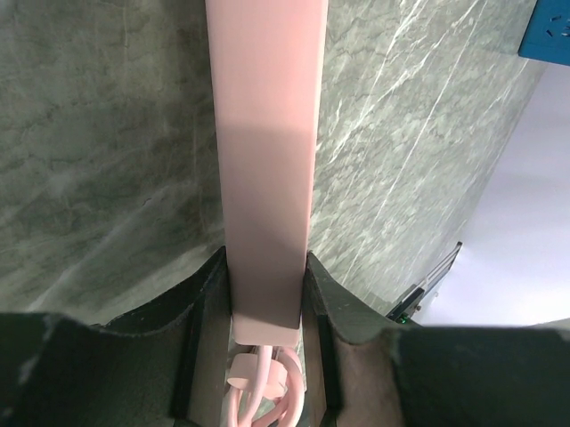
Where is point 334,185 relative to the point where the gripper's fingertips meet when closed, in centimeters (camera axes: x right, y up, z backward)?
(3.8, 3.7, -7.2)

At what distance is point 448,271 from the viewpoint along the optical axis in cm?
78.1

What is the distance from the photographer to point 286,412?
9.13 inches

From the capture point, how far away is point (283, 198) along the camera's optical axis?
10.9 centimetres

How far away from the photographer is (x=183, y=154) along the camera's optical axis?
0.128 metres

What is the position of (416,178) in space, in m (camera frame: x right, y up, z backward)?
(0.126, 0.035, -0.329)

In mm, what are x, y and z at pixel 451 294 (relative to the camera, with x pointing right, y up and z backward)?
(385, -179, -792)

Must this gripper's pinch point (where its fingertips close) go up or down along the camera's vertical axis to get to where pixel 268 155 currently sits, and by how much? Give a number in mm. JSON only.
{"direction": "up", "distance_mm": 35}

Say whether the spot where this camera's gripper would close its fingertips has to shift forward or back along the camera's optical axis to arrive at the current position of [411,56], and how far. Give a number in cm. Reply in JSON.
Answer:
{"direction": "forward", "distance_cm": 6.7}

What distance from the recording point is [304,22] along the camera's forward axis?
0.084m

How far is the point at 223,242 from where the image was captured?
0.169 metres

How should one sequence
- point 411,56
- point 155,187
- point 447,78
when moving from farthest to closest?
point 447,78, point 411,56, point 155,187

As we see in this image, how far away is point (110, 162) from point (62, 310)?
2.24 inches

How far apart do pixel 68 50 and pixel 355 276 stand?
0.967 feet

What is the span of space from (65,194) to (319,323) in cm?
8.4

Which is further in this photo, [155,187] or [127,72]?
[155,187]

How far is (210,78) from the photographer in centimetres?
12.1

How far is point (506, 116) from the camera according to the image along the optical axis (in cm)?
48.6

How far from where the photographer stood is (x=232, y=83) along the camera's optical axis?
0.091 m

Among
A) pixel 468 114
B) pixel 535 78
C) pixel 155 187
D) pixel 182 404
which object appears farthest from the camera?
pixel 535 78

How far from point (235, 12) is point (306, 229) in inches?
2.56

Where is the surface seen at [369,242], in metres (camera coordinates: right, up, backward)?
(0.078, -0.024, -0.318)

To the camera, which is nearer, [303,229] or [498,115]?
[303,229]

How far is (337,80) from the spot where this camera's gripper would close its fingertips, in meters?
0.094

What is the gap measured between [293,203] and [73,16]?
7.6 centimetres

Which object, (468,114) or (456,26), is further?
(468,114)

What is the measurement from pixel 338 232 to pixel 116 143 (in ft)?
0.598
